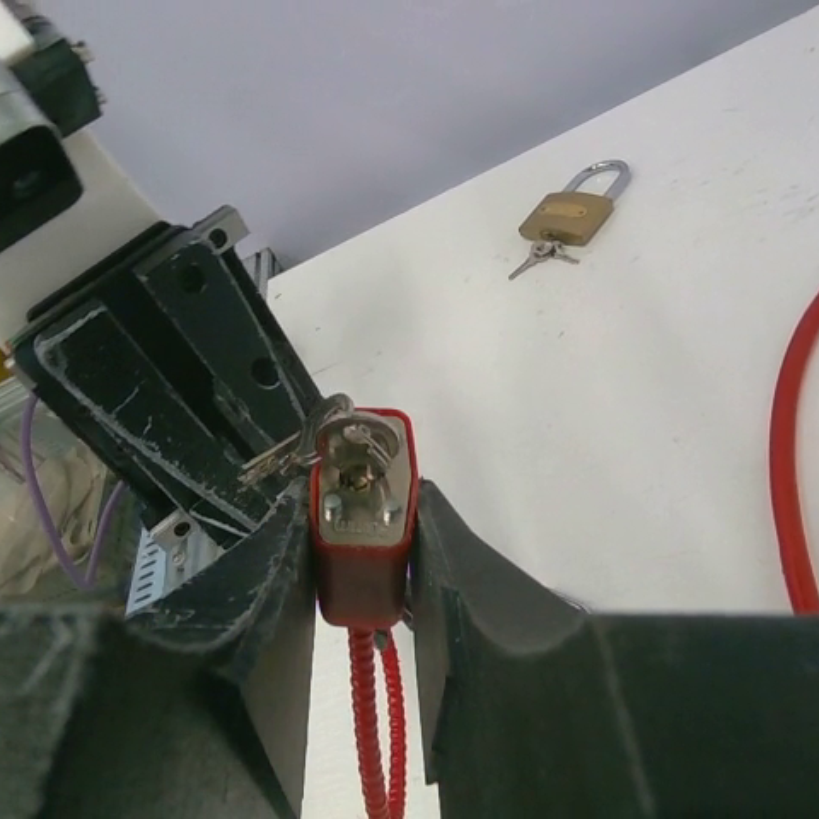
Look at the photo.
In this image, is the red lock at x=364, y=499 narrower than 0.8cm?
no
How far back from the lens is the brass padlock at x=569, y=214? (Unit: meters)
0.575m
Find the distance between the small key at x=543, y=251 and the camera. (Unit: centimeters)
57.5cm
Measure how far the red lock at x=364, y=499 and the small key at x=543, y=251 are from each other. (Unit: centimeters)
50.2cm
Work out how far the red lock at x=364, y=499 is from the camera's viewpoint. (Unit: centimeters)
12.2cm
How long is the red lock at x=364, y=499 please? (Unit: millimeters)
44mm
